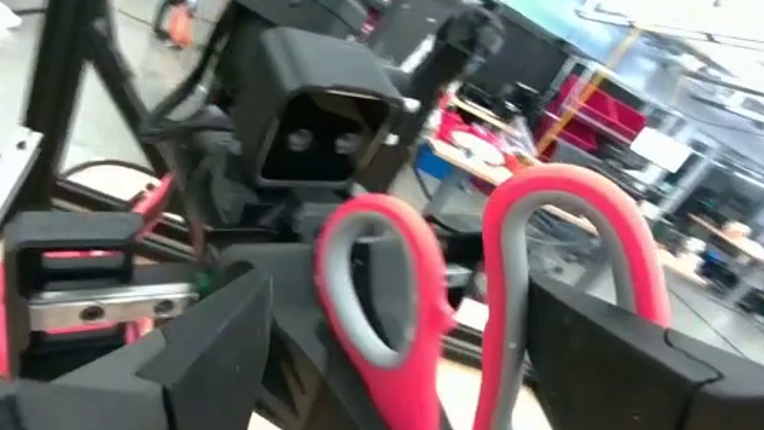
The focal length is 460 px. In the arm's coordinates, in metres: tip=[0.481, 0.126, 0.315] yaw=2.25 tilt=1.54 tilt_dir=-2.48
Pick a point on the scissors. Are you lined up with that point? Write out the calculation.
Scissors: pixel (397, 375)
Where the gripper would land if it went straight down: (342, 372)
Gap right in the image ≈ 0.009 m
Gap up in the image ≈ -0.006 m
Image right, in the arm's axes = (cos(yaw), sin(yaw)) = (cos(2.25), sin(2.25)) = (-0.628, 0.778)
Image up, in the arm's axes = (-sin(yaw), cos(yaw)) = (-0.778, -0.628)
Move = gap right * image right + gap up * image up = 0.009 * (-0.628, 0.778) + (-0.006) * (-0.778, -0.628) = (-0.001, 0.011) m
Target = tip + move = (0.481, 0.126) + (-0.001, 0.011) = (0.480, 0.137) m
Length of the move = sqrt((-0.001)^2 + 0.011^2) = 0.011 m
Lined up (within 0.02 m)? 0.011 < 0.02, so yes
